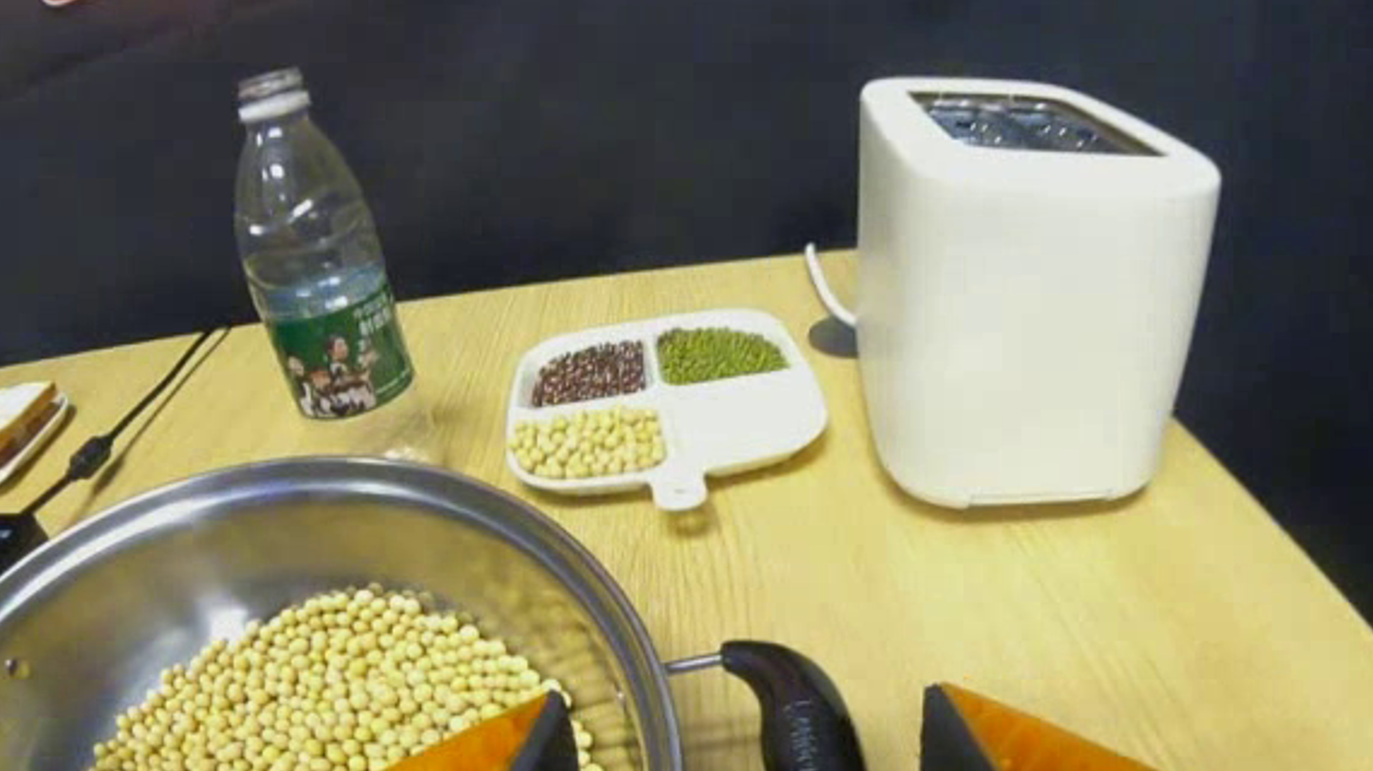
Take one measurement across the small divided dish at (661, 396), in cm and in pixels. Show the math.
Actual span ≈ 15.4 cm
Edge pixels: (507, 440), (820, 388)
Span in the image = √((820 - 507)² + (440 - 388)²) = 317 px
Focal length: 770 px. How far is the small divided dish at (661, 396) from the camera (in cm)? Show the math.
Distance from the camera = focal length × actual span / span in the image = 770 × 15.4 / 317 = 37.4 cm
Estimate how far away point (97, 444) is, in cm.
36.2
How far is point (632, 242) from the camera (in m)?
0.644
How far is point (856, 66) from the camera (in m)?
0.586
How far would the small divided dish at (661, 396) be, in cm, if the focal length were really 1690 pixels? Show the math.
Distance from the camera = focal length × actual span / span in the image = 1690 × 15.4 / 317 = 82.1 cm
